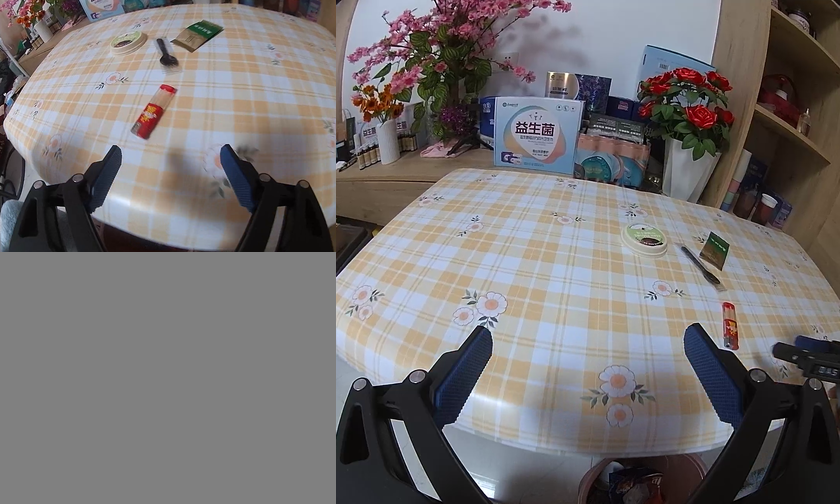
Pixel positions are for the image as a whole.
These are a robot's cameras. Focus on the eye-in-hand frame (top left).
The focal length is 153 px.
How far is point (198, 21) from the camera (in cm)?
34.3
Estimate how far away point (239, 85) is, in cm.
20.7
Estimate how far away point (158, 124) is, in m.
0.196
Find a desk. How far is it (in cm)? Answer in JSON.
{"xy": [258, 98], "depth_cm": 19.0}
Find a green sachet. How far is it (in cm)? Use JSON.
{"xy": [197, 34], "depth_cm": 28.3}
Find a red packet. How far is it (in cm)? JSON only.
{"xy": [152, 111], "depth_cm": 19.8}
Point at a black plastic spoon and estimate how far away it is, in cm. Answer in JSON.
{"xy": [168, 55], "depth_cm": 27.1}
